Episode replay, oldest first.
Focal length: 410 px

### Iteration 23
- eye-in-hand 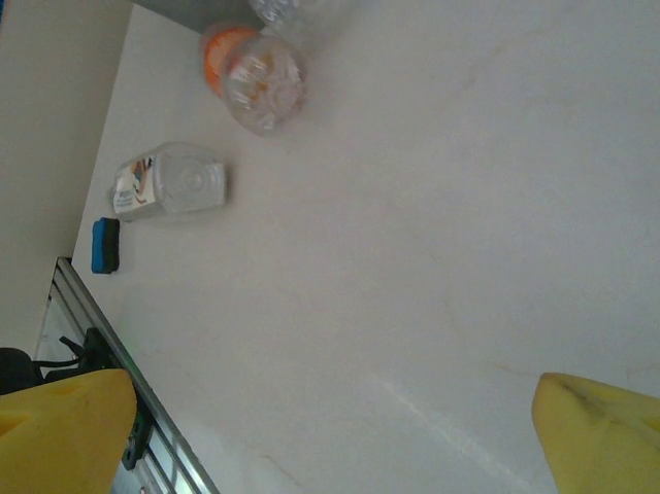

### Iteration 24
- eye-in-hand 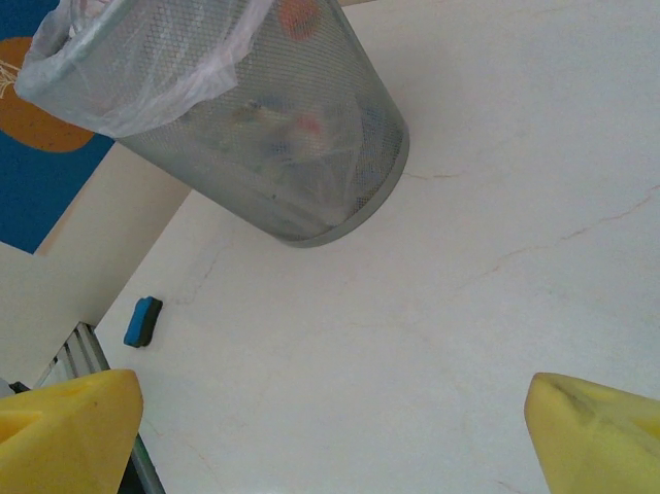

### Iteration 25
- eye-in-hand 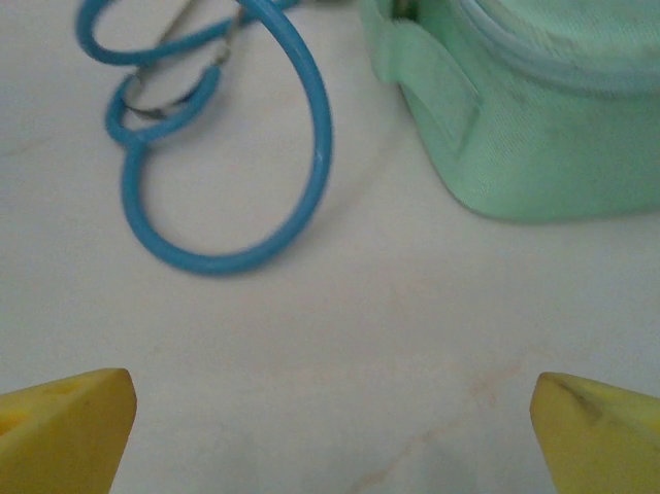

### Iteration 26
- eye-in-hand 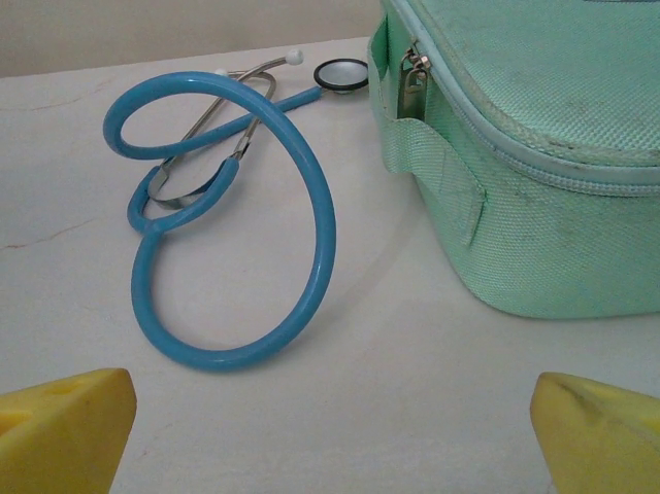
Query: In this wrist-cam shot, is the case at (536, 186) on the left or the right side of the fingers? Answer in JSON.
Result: {"estimate": "right"}
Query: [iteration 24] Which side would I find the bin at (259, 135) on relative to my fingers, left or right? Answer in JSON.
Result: {"estimate": "left"}
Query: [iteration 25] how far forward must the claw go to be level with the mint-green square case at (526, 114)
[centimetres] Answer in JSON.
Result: {"estimate_cm": 8.3}
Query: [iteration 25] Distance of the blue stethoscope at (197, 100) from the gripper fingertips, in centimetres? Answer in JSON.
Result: {"estimate_cm": 18.1}
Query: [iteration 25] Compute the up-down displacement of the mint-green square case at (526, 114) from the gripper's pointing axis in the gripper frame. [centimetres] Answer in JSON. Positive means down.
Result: {"down_cm": -5.0}
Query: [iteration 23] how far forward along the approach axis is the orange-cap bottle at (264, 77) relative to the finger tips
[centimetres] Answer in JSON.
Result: {"estimate_cm": 22.3}
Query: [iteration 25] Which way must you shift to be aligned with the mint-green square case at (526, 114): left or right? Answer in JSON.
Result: {"estimate": "right"}
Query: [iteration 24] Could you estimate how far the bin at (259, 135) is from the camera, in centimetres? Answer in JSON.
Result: {"estimate_cm": 33.0}
